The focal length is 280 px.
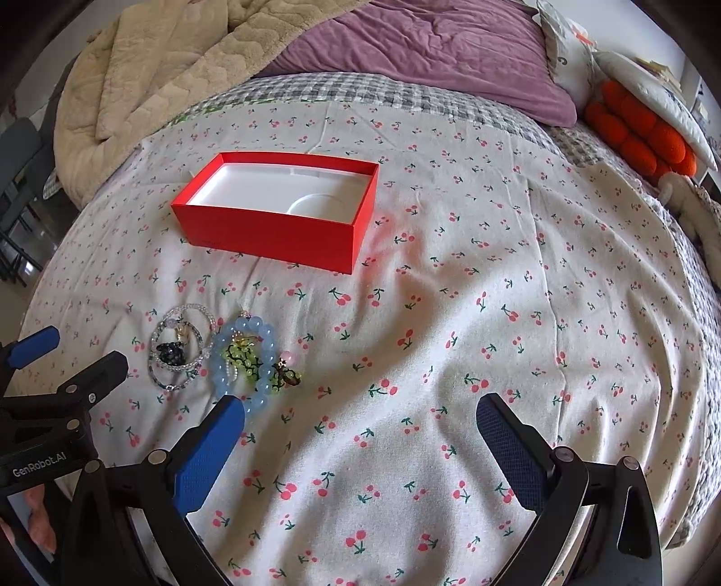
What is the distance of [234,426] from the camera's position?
0.095 meters

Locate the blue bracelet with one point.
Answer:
(270, 348)

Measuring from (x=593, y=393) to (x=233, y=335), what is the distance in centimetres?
31.0

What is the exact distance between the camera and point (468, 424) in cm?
17.5

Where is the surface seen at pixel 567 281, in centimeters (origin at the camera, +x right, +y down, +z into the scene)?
(22.3, -3.8, 23.9)

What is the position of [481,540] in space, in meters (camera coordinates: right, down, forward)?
(0.081, 0.150, 0.128)

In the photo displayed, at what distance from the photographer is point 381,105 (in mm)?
349

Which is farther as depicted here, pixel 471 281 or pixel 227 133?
pixel 227 133

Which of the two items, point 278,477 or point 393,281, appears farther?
point 393,281

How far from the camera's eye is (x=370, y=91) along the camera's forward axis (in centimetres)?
35.8

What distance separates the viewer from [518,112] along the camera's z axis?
1.386 feet

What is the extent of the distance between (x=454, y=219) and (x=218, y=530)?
34.4 centimetres

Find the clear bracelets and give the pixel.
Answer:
(178, 347)

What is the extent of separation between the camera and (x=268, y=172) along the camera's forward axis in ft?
0.803

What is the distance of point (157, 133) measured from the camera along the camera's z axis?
0.349 meters

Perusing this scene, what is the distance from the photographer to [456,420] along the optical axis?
0.586 ft

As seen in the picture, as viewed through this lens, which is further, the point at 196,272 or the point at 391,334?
the point at 196,272

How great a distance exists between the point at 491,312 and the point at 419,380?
91 millimetres

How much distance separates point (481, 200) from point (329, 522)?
13.17 inches
